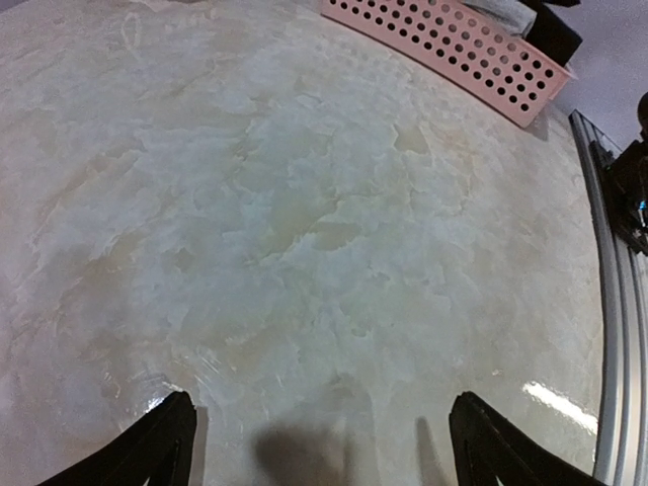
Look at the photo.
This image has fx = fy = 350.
Query: In gripper-forward terms, how far away is the pink lattice basket at pixel (443, 34) from the tips?
(a) 0.19 meters
(b) 0.08 meters
(c) 0.28 meters
(d) 0.12 meters
Result: c
Query: Does the hand have to go higher or lower in its camera image to point at the pink lattice basket at pixel (443, 34)?
(a) down
(b) up
Result: b
Query: Relative to the hand, does the pink lattice basket at pixel (443, 34) fall on the left or right?
(a) left
(b) right
Result: b
